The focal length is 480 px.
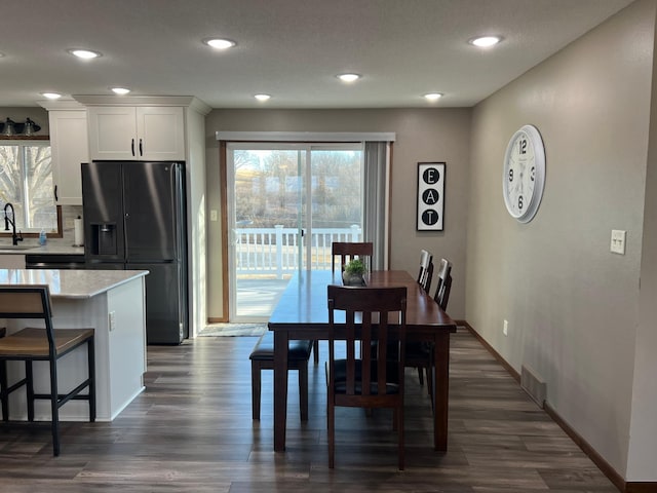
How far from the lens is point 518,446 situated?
279 cm

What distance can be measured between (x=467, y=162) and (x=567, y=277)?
98.7 inches

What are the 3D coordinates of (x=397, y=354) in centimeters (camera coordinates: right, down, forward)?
(44, 69, 310)

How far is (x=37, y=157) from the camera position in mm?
5406

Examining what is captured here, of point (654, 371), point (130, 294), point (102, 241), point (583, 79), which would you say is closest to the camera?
point (654, 371)

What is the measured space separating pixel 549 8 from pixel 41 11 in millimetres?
2539

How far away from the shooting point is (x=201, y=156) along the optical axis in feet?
16.9

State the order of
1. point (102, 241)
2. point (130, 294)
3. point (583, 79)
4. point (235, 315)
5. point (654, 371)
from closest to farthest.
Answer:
point (654, 371)
point (583, 79)
point (130, 294)
point (102, 241)
point (235, 315)

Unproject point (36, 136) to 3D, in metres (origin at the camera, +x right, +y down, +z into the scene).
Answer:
(-3.21, -1.21, 5.32)

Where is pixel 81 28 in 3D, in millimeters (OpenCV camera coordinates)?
(-1372, -1212, 2688)

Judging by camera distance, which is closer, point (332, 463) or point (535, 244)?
point (332, 463)

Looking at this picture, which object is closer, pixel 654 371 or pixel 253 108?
pixel 654 371

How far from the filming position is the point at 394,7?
7.77 ft

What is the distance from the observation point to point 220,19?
8.33ft

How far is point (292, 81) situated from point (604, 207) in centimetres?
250

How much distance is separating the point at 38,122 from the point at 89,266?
1903 mm

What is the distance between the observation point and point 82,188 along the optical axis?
4609 mm

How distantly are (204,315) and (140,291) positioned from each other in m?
1.83

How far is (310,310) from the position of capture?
286 cm

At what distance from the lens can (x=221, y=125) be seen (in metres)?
5.23

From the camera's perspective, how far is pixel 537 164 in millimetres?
3355

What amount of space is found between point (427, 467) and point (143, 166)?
11.8 ft

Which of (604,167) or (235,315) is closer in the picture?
(604,167)
